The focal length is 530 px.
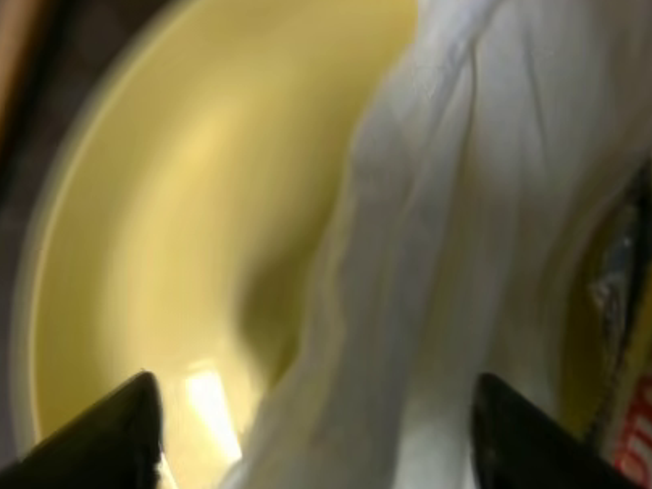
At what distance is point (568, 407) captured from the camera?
0.105 m

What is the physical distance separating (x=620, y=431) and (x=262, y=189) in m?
0.089

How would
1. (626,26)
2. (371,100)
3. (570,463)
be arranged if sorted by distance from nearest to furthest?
(570,463)
(626,26)
(371,100)

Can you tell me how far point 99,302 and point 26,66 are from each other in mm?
62

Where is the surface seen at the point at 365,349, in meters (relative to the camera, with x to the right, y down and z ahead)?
(0.007, 0.020, 0.100)

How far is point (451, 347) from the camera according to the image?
0.321 feet

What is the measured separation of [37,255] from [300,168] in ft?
0.205

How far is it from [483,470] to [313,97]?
0.081 m

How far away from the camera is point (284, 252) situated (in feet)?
0.398

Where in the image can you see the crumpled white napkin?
(476, 183)

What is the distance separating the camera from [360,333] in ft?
0.330

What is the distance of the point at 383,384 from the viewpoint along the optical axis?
0.099m

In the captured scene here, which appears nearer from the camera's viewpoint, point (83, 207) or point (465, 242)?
point (465, 242)

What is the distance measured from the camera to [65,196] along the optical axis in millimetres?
114

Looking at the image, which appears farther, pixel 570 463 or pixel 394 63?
pixel 394 63

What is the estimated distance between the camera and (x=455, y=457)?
0.100 metres

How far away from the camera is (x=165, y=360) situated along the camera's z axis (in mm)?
126

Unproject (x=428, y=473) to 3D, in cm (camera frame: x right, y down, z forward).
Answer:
(1.9, 4.3, 10.0)

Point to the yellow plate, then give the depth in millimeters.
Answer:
(202, 217), 122 millimeters
